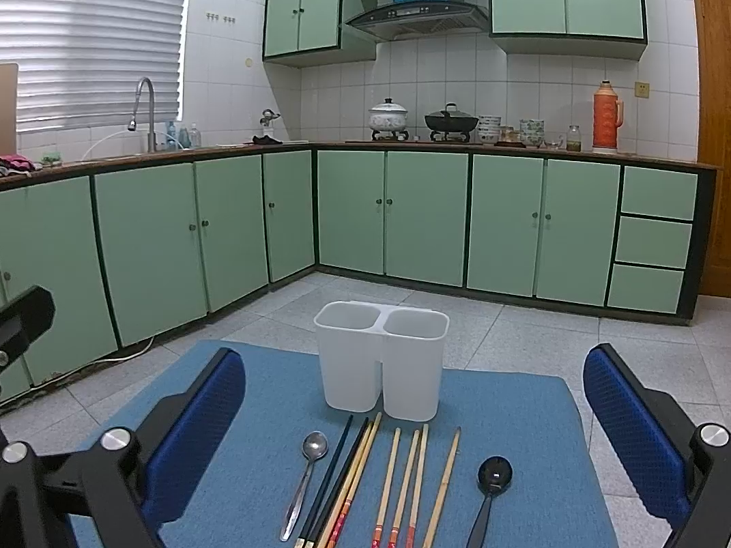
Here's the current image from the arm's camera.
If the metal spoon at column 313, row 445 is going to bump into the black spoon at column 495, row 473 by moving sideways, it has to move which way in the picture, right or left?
right

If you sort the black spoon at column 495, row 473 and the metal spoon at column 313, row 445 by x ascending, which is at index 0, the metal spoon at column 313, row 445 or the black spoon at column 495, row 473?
the metal spoon

